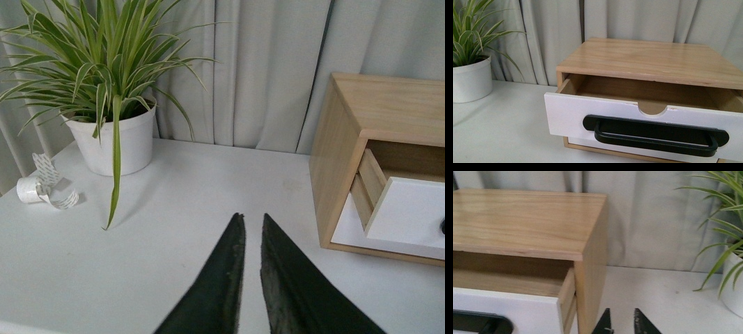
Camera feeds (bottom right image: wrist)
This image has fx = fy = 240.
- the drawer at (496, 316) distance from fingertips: 7 in
